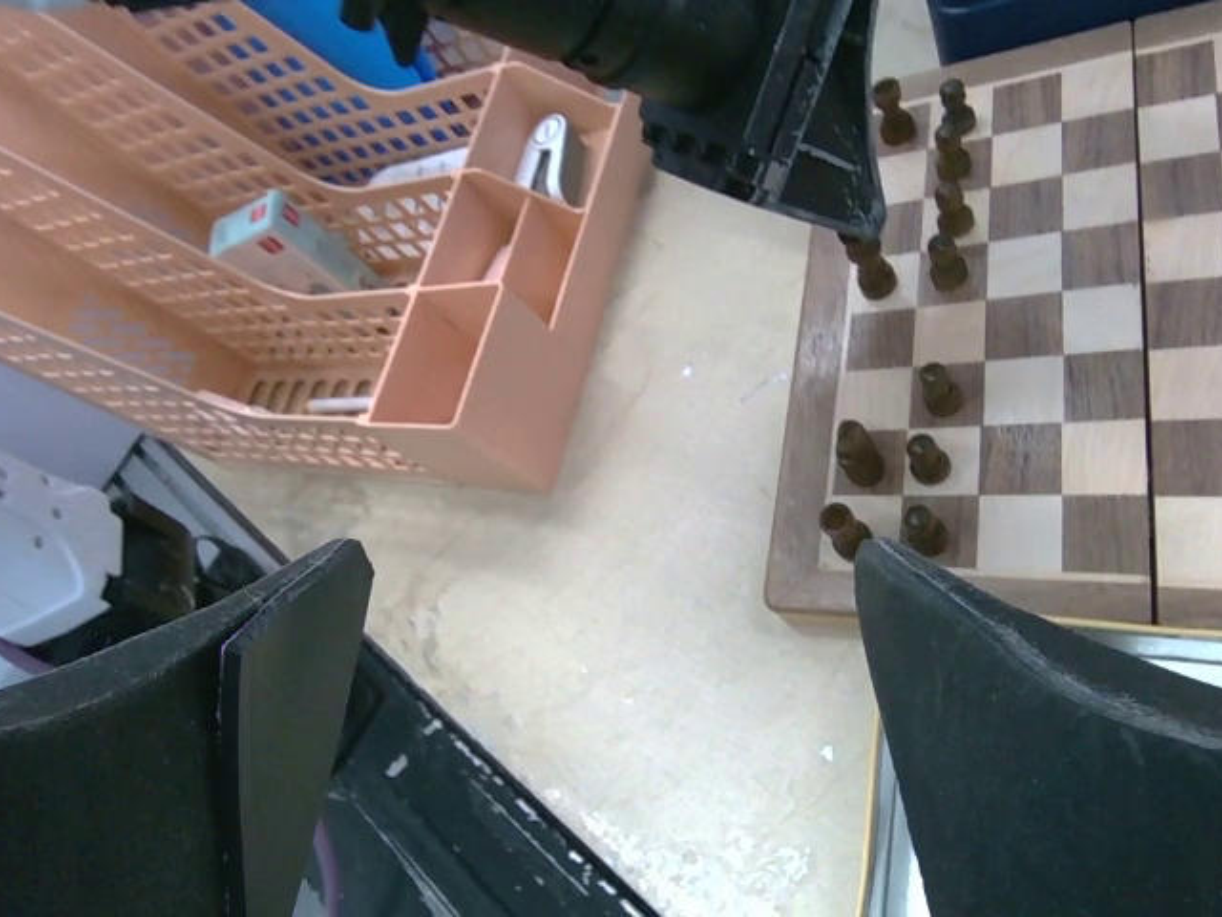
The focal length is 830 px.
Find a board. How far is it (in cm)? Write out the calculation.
Pixel: (1033, 333)
Edges: (802, 323), (1142, 323)
Apparent span = 1142 − 802 = 340 px
Actual span ≈ 14.1 cm
Distance = focal length × actual span / apparent span = 830 × 14.1 / 340 = 34.4 cm
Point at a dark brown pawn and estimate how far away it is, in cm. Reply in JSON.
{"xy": [858, 457], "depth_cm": 34.2}
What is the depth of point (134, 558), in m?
0.408
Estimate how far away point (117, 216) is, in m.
0.467
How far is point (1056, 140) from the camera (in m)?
0.374
